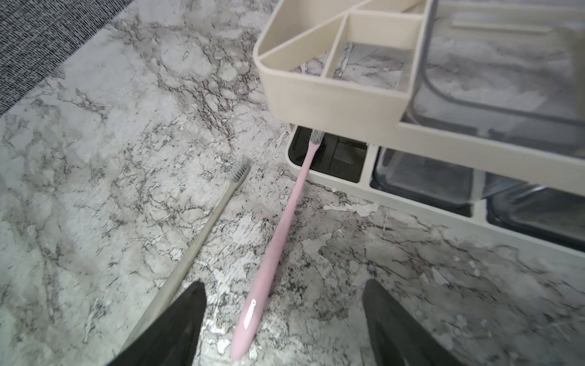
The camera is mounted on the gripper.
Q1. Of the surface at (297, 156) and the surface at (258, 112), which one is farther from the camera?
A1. The surface at (258, 112) is more distant.

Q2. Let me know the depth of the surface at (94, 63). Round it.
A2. Roughly 33 centimetres.

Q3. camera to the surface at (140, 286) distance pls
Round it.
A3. I'd estimate 18 centimetres.

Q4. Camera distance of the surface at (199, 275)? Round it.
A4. Close to 18 centimetres.

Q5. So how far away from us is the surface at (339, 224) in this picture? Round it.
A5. Somewhere near 17 centimetres.

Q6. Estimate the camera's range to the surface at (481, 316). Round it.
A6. Around 14 centimetres.

